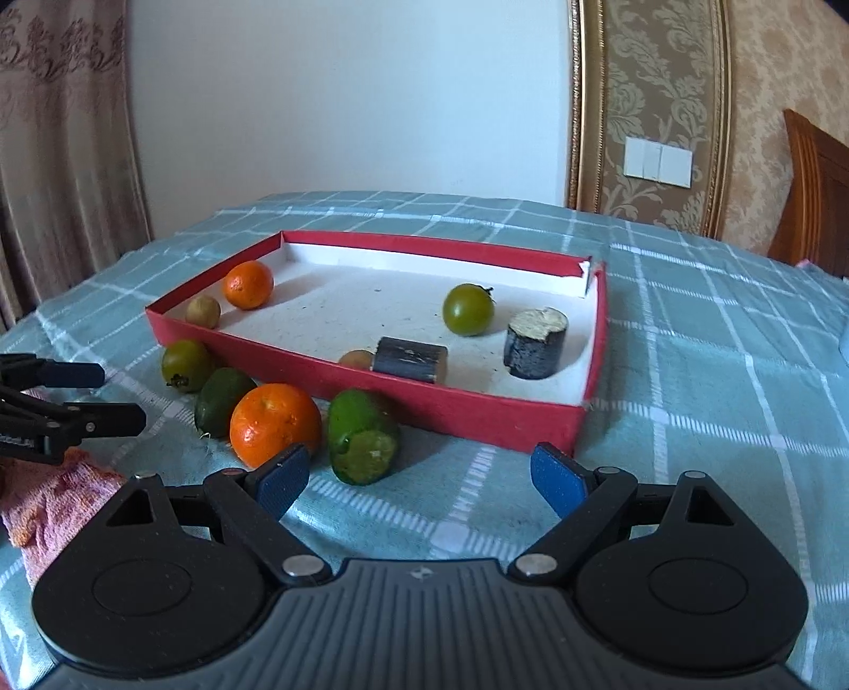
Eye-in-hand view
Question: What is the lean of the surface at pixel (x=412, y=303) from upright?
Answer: ~88°

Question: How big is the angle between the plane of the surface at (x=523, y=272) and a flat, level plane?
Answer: ~70°

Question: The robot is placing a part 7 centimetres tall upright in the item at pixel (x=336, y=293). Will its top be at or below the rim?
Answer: nope

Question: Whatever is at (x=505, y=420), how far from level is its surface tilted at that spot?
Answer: ~85°

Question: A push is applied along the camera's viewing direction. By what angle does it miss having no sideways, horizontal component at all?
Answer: ~57°

